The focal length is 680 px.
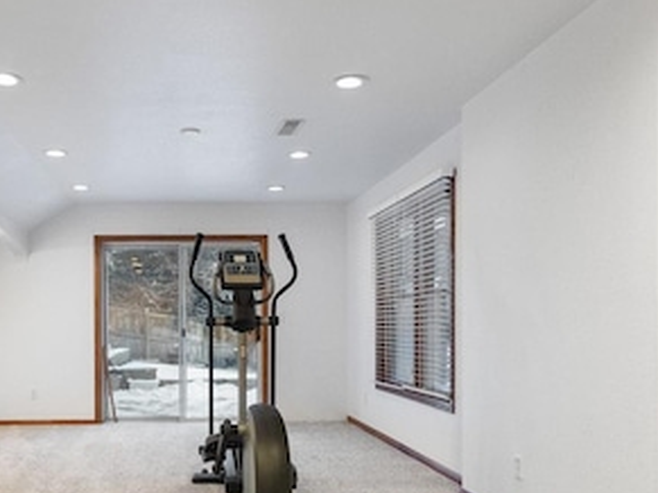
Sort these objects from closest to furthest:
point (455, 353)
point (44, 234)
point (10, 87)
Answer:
point (10, 87) < point (455, 353) < point (44, 234)

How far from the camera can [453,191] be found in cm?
518

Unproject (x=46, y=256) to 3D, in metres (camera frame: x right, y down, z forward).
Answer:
(-3.08, 0.10, 7.01)

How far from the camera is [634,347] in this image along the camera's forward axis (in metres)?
2.90

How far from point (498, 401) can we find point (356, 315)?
355cm

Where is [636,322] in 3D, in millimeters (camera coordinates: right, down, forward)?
(1146, 310, 2891)

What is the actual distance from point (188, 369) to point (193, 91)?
13.8ft

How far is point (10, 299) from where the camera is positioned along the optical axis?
6892 millimetres

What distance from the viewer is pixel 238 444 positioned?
4.10 meters

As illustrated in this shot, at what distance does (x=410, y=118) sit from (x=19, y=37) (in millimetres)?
2599

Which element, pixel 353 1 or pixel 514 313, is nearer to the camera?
pixel 353 1

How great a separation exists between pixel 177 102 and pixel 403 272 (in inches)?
109

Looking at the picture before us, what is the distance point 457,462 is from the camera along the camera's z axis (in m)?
4.93

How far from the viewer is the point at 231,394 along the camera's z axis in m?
7.70

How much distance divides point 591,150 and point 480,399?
62.4 inches

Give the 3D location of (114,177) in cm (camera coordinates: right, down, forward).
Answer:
(-194, -62, 595)

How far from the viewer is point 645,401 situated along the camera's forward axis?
111 inches

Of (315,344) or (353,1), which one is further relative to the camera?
(315,344)

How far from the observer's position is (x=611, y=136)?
3124mm

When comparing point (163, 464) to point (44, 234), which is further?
point (44, 234)

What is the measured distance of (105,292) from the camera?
7204 mm

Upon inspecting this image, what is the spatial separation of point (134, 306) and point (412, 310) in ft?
10.4

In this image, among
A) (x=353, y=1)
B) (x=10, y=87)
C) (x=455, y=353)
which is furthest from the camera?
(x=455, y=353)
